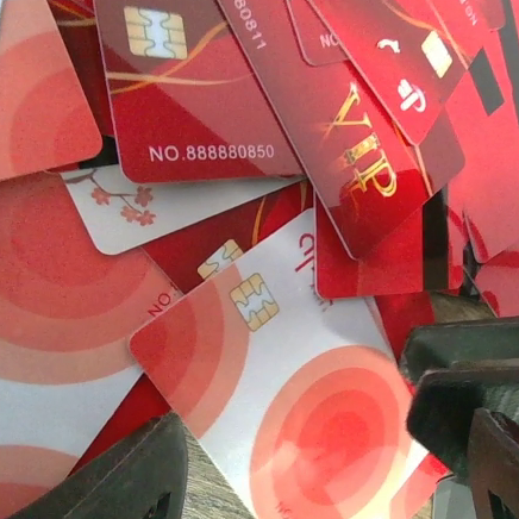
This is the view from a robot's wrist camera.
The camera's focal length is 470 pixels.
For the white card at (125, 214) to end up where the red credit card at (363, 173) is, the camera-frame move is 48 mm to the right, 14 mm up and 27 mm forward.
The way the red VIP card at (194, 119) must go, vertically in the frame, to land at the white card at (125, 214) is down.
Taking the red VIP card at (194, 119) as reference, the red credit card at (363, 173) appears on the right side in the photo.
